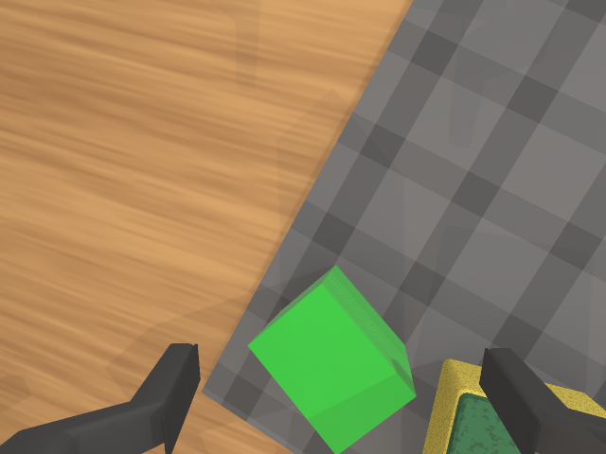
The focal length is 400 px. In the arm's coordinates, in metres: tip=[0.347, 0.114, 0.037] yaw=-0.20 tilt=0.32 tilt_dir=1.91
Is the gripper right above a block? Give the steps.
Block: at (336, 360)
Where the gripper would land: (343, 349)
Gap right in the image ≈ -0.001 m
Gap up in the image ≈ -0.004 m
Image right, in the arm's axes = (cos(yaw), sin(yaw)) = (cos(-0.20), sin(-0.20)) = (0.980, -0.199)
Image up, in the arm's axes = (-sin(yaw), cos(yaw)) = (0.199, 0.980)
Move = gap right · image right + gap up · image up = -0.001 · (0.980, -0.199) + (-0.004) · (0.199, 0.980) = (-0.002, -0.004) m
Goal = tip + move = (0.347, 0.114) + (-0.002, -0.004) = (0.345, 0.110) m
Distance to move = √((-0.002)² + (-0.004)²) = 0.004 m
Lined up (within 0.02 m)? 0.004 < 0.02, so yes
